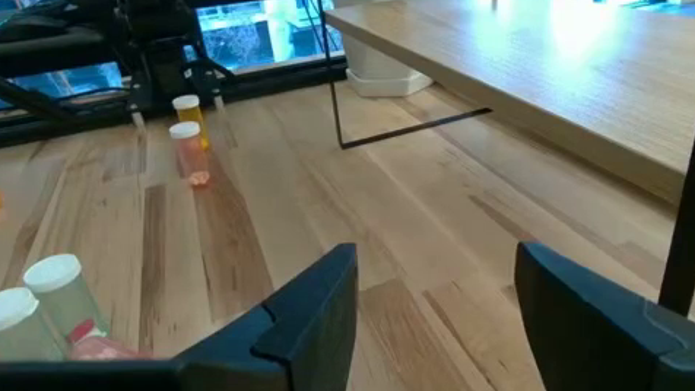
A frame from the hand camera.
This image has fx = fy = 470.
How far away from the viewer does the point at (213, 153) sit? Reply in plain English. Along the camera's viewing axis, the point at (213, 153) is 557 millimetres out.
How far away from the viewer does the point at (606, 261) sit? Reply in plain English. Along the camera's viewing axis, the point at (606, 261) is 319 millimetres out.
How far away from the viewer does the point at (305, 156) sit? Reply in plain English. Along the camera's viewing axis, the point at (305, 156) is 522 millimetres out.
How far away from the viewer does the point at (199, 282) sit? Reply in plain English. Along the camera's viewing axis, the point at (199, 282) is 357 millimetres out.
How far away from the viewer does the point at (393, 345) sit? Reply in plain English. Along the camera's viewing axis, the point at (393, 345) is 282 millimetres out.
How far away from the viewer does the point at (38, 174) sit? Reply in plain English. Along the camera's viewing axis, the point at (38, 174) is 562 millimetres out.
